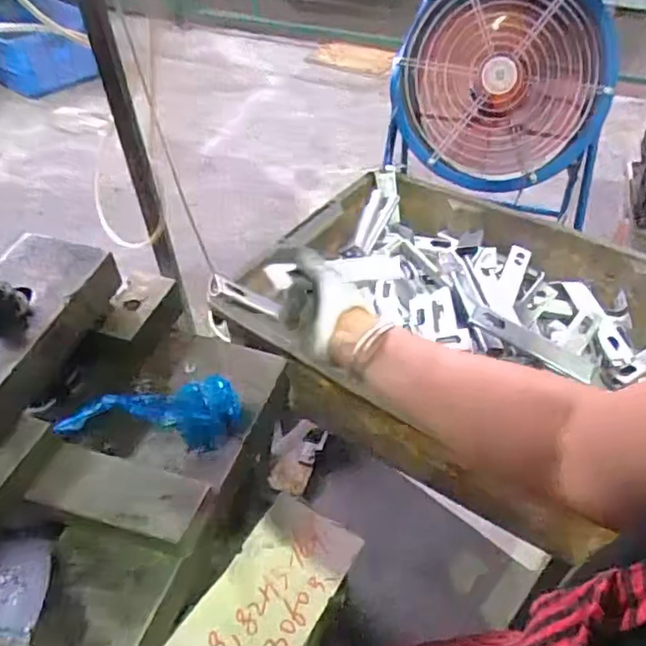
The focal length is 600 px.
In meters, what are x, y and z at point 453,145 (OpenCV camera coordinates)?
(0.285, -0.384, 1.279)

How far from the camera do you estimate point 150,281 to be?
23.96 inches

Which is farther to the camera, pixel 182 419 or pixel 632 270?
pixel 632 270

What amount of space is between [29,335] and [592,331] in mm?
601

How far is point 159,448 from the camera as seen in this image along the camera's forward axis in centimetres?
53.3

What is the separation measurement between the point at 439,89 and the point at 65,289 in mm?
1057

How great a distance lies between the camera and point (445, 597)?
1199mm

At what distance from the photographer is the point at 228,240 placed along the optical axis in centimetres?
210.8

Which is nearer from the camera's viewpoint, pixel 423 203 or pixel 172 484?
pixel 172 484

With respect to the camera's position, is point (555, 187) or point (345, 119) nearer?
point (555, 187)

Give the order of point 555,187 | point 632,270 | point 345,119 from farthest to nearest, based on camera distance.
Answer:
point 345,119, point 555,187, point 632,270

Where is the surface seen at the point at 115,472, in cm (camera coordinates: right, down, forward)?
(-15.6, 11.4, 48.1)

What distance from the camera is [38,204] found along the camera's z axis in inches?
85.12

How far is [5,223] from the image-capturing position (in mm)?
2092

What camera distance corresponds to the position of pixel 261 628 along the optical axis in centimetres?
51.7

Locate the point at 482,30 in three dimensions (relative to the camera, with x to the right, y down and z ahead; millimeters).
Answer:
(323, -587, 1186)

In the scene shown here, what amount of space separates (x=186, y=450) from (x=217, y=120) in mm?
2118

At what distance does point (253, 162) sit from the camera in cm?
226.5

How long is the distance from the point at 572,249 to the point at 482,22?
2.018 ft

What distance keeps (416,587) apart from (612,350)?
0.747 meters

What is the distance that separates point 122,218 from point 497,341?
1792 millimetres

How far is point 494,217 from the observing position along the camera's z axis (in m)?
0.847

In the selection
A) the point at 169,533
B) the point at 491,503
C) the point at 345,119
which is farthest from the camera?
the point at 345,119
